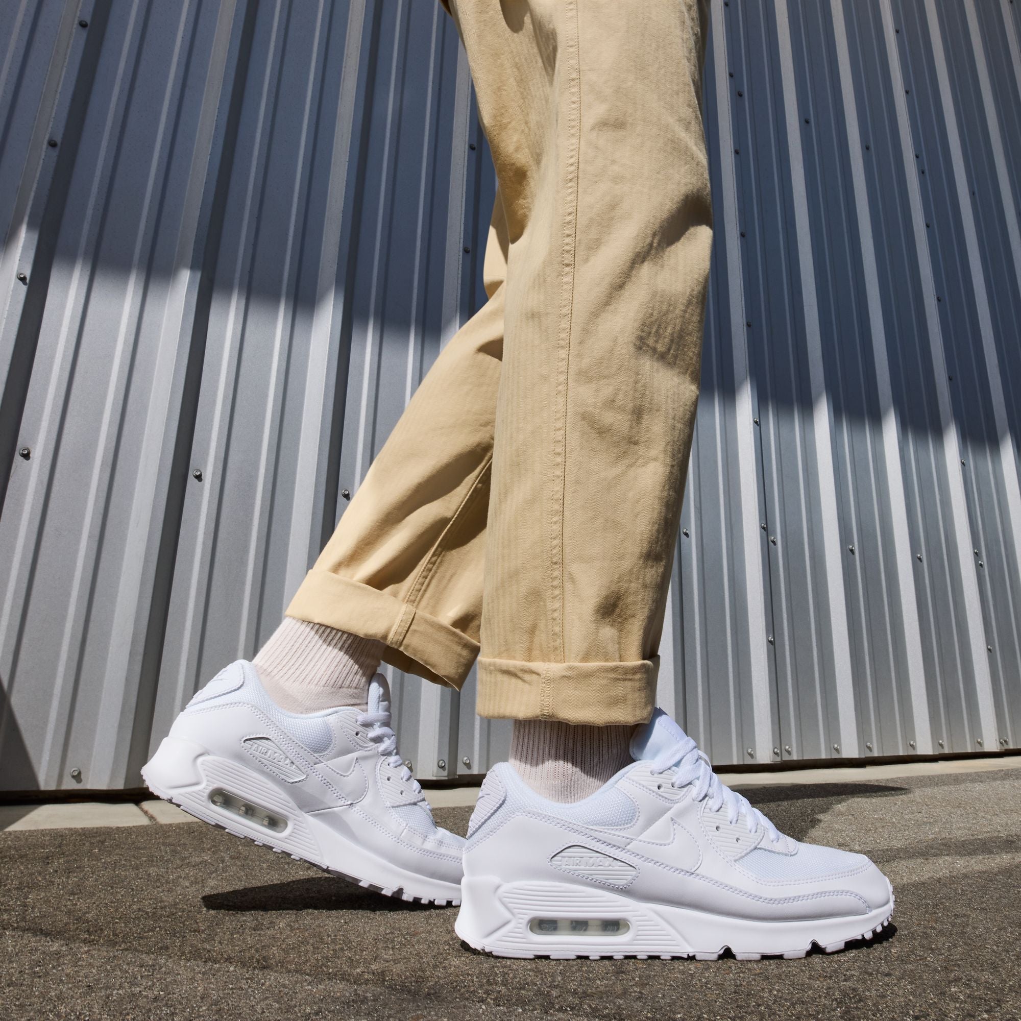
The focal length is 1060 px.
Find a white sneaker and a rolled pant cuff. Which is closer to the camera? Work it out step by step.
White sneaker: pixel (656, 869), depth: about 69.9 cm
Rolled pant cuff: pixel (387, 627), depth: about 85.0 cm
Depths: 69.9 < 85.0
Answer: white sneaker
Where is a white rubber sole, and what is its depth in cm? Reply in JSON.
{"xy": [635, 925], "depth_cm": 69.3}
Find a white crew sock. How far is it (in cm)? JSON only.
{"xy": [316, 666], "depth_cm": 84.5}
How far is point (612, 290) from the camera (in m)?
0.714
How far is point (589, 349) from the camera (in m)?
0.709
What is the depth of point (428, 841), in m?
0.823
